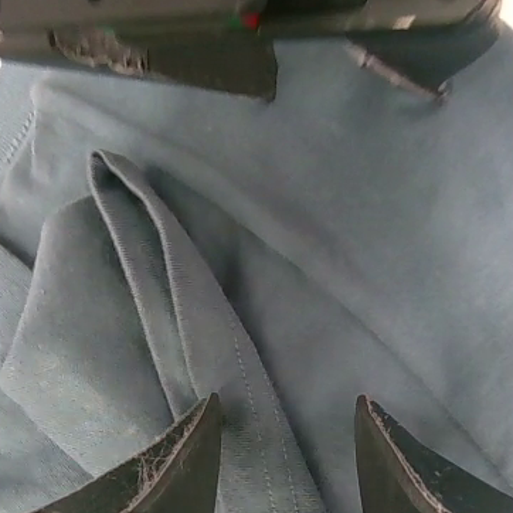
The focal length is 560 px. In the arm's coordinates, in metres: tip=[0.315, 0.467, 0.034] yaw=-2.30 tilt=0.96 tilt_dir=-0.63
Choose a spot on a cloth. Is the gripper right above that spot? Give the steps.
Cloth: at (502, 264)
Where the gripper would land: (291, 413)
Offset right in the picture ≈ 0.060 m
Offset up in the picture ≈ 0.041 m
Picture right, in the arm's axes = (cos(yaw), sin(yaw)) = (cos(-2.30), sin(-2.30)) = (-0.666, -0.746)
Picture up, in the arm's axes = (-sin(yaw), cos(yaw)) = (0.746, -0.666)
Move = offset right × picture right + offset up × picture up = 0.060 × (-0.666, -0.746) + 0.041 × (0.746, -0.666) = (-0.009, -0.072) m
Target = tip + move = (0.315, 0.467) + (-0.009, -0.072) = (0.306, 0.395) m
Distance to move = √((-0.009)² + (-0.072)²) = 0.073 m
Lined up (within 0.02 m)? 0.073 ≥ 0.02, so no
